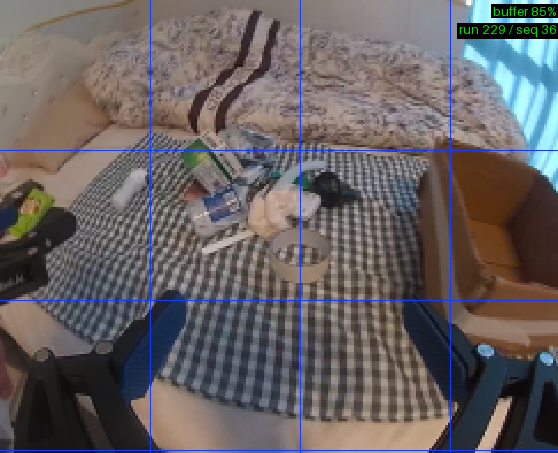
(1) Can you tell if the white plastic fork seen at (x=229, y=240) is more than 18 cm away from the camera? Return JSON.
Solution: {"estimate": true}
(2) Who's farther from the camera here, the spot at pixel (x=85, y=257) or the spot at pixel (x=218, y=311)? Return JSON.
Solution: {"estimate": "spot at pixel (x=85, y=257)"}
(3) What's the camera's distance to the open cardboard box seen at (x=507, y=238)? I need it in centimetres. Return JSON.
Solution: {"estimate_cm": 34.9}
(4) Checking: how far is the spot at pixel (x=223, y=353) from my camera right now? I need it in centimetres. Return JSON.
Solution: {"estimate_cm": 26.6}
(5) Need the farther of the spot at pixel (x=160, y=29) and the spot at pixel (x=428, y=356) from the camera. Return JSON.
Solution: {"estimate": "spot at pixel (x=160, y=29)"}
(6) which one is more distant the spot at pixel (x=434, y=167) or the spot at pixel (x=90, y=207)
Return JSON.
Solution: {"estimate": "spot at pixel (x=90, y=207)"}
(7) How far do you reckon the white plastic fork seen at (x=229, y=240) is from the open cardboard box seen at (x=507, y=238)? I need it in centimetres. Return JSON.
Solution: {"estimate_cm": 50.3}
